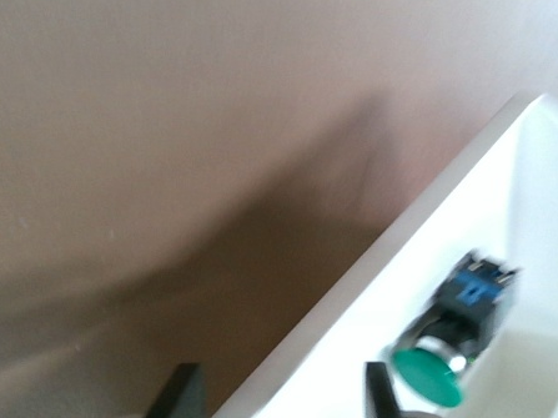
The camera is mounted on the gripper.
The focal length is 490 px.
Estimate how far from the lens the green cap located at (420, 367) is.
9.7 inches
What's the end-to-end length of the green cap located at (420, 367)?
1.5 inches
